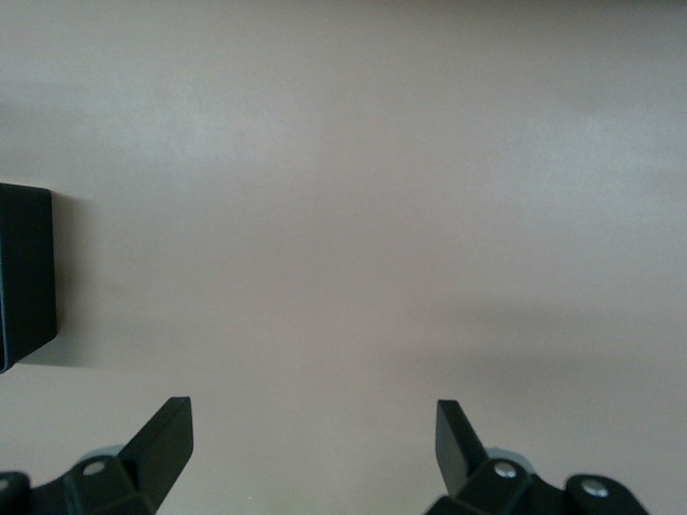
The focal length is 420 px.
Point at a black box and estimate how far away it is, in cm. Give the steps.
Pixel: (27, 262)
Edges: (28, 187), (28, 353)
Apparent size = 353 - 187 = 166 px
Real size ≈ 21.7 cm
Distance from the camera = focal length · real size / apparent size = 420 · 21.7 / 166 = 54.9 cm
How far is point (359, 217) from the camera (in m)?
0.579
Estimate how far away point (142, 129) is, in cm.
56.3
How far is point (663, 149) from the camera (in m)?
0.563
